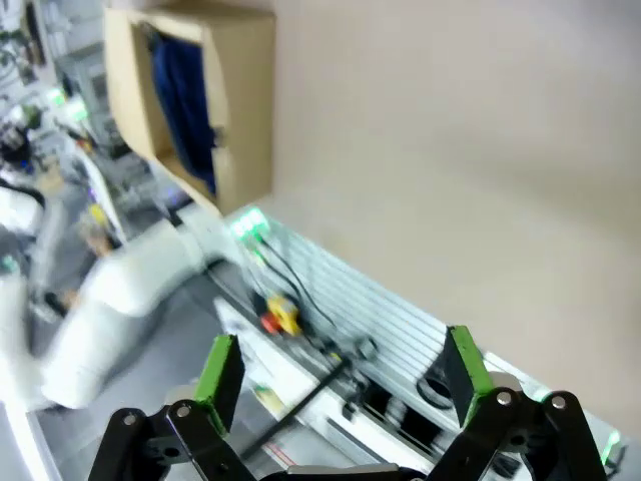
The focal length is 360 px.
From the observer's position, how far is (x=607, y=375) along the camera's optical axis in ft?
0.83

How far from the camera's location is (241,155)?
0.41 meters

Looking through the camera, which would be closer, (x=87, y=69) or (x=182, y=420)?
(x=182, y=420)

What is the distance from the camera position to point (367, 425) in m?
0.81

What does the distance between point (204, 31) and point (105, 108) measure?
74.87 inches

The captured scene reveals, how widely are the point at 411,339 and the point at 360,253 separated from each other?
12.97 inches

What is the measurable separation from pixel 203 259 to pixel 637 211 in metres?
0.76

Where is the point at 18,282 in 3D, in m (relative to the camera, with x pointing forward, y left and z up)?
(0.598, 0.655, -0.071)

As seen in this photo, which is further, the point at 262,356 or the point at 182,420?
the point at 262,356

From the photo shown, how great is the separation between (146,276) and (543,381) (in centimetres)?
66.3

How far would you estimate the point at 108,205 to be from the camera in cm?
206.6

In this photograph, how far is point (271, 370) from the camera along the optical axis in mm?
1048

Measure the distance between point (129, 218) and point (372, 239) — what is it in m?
2.25

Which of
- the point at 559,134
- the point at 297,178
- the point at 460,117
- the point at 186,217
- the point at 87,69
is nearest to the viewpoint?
the point at 559,134

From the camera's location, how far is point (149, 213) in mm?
2352

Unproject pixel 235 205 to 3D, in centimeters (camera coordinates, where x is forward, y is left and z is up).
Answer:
(45.4, 10.8, 5.5)

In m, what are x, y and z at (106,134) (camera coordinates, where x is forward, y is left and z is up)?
(1.800, 1.240, 0.663)

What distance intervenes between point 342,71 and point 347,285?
49.8 cm

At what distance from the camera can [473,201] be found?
0.940ft

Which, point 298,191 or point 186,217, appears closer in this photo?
point 298,191

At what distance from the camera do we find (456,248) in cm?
32.6

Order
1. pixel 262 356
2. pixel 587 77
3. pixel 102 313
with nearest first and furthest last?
pixel 587 77, pixel 102 313, pixel 262 356

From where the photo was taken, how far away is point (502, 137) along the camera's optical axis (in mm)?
239
